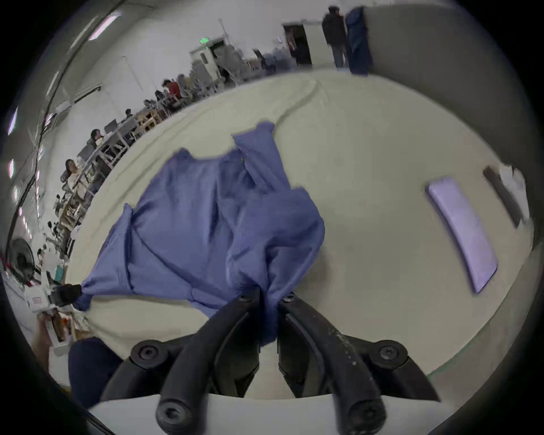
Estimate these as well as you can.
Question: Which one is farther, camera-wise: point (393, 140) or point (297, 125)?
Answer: Point (297, 125)

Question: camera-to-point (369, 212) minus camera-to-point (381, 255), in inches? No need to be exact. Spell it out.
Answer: One inch

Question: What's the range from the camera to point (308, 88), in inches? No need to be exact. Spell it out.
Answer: Eighteen inches

